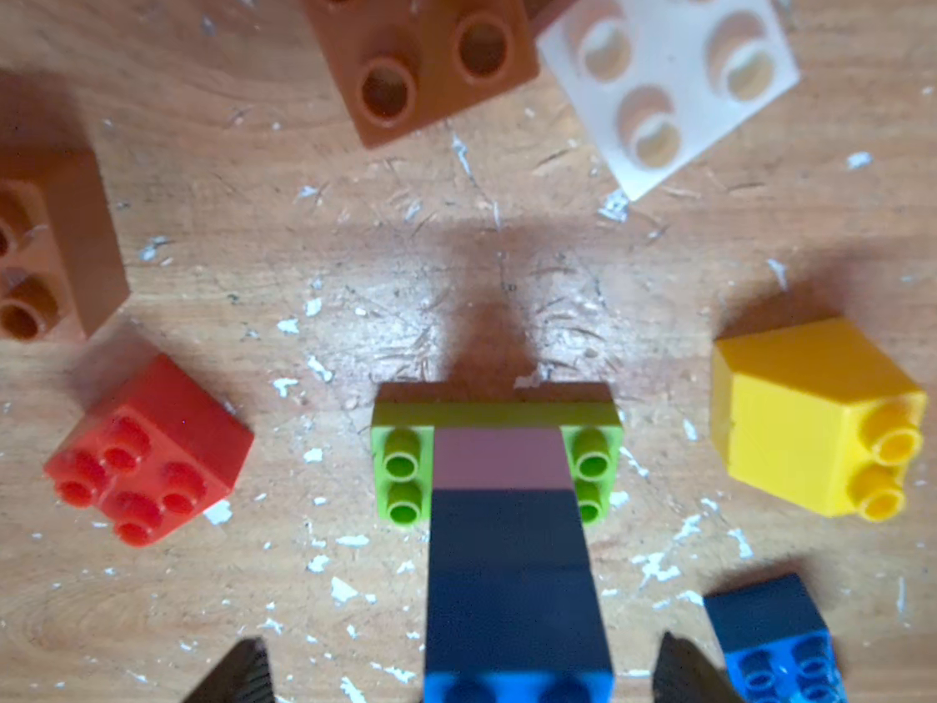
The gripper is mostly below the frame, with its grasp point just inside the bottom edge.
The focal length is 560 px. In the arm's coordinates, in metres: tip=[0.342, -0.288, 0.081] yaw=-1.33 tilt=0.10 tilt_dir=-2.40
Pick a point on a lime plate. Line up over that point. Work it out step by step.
Lime plate: at (401, 464)
Going straight down, the gripper lands at: (456, 664)
Gap right in the picture ≈ -0.010 m
Gap up in the picture ≈ -0.005 m, ignoring height (the point only appears above the landing spot because of the viewpoint)
Picture right, in the arm's axes = (cos(yaw), sin(yaw)) = (cos(-1.33), sin(-1.33)) = (0.238, -0.971)
Picture up, in the arm's axes = (-sin(yaw), cos(yaw)) = (0.971, 0.238)
Move = gap right × picture right + gap up × picture up = -0.010 × (0.238, -0.971) + (-0.005) × (0.971, 0.238) = (-0.007, 0.009) m
Target = tip + move = (0.342, -0.288) + (-0.007, 0.009) = (0.335, -0.279) m
Distance to move = √((-0.007)² + 0.009²) = 0.011 m
Lined up before moving (within 0.02 m)? 0.011 < 0.02, so yes
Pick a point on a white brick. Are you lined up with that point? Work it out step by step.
White brick: at (669, 35)
Going straight down, the gripper lands at: (456, 664)
Gap right in the picture ≈ 0.037 m
Gap up in the picture ≈ 0.086 m
Picture right, in the arm's axes = (cos(yaw), sin(yaw)) = (cos(-1.33), sin(-1.33)) = (0.238, -0.971)
Picture up, in the arm's axes = (-sin(yaw), cos(yaw)) = (0.971, 0.238)
Move = gap right × picture right + gap up × picture up = 0.037 × (0.238, -0.971) + 0.086 × (0.971, 0.238) = (0.092, -0.015) m
Target = tip + move = (0.342, -0.288) + (0.092, -0.015) = (0.434, -0.303) m
Distance to move = √(0.092² + (-0.015)²) = 0.093 m
Lined up (within 0.02 m)? 0.093 ≥ 0.02, so no
